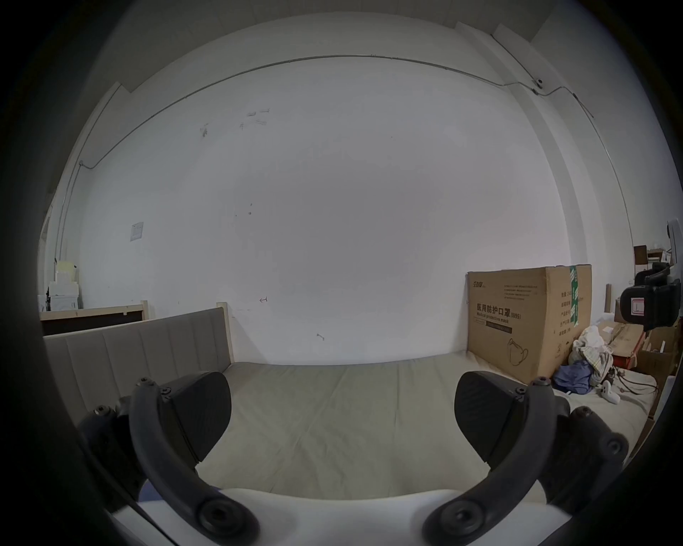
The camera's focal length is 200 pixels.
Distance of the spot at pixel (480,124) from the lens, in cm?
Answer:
It's roughly 115.0 centimetres from the lens.
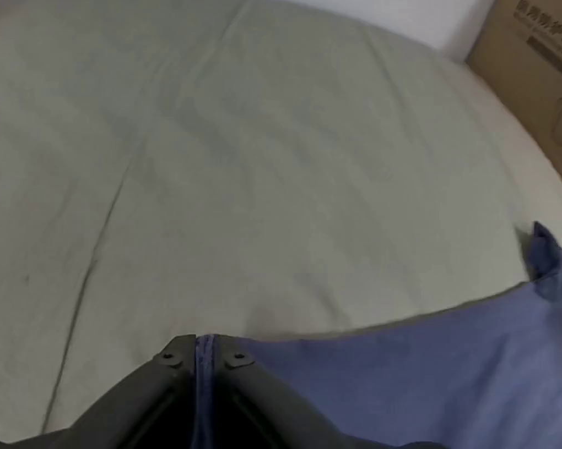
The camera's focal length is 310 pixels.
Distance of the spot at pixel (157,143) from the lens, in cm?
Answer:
It's roughly 23.5 centimetres from the lens.
